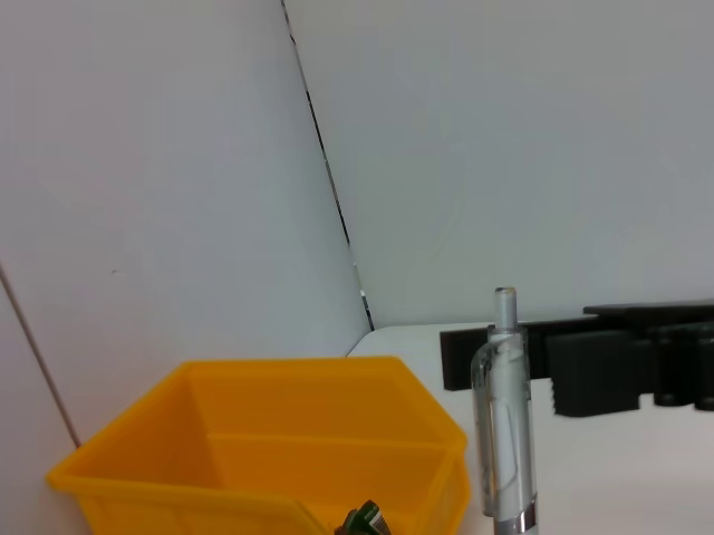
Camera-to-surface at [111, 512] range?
approximately 40.3 cm
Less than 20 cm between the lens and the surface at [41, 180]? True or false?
false
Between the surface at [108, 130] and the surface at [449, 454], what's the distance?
approximately 31.5 cm
